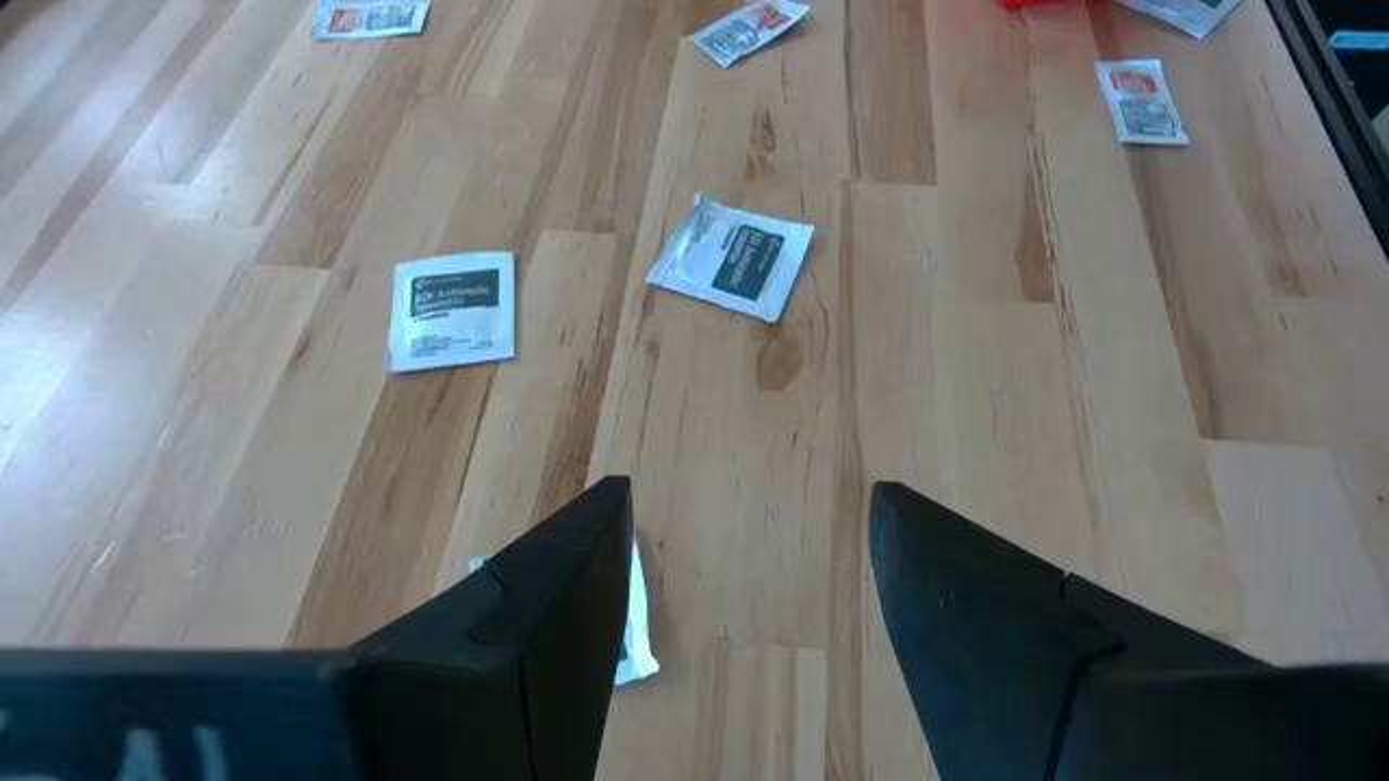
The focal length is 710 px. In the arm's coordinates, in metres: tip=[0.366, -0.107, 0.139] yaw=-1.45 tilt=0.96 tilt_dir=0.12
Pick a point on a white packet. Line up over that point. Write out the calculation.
White packet: at (730, 259)
Going straight down, the gripper lands at: (732, 701)
Gap right in the image: about 0.002 m
Gap up in the image: about 0.176 m
Image right, in the arm's axes = (cos(yaw), sin(yaw)) = (cos(-1.45), sin(-1.45)) = (0.121, -0.993)
Image up, in the arm's axes = (-sin(yaw), cos(yaw)) = (0.993, 0.121)
Move = gap right * image right + gap up * image up = 0.002 * (0.121, -0.993) + 0.176 * (0.993, 0.121) = (0.175, 0.019) m
Goal = tip + move = (0.366, -0.107) + (0.175, 0.019) = (0.541, -0.088) m
Length of the move = sqrt(0.175^2 + 0.019^2) = 0.176 m
Lined up before moving (within 0.02 m)? 0.176 >= 0.02, so no
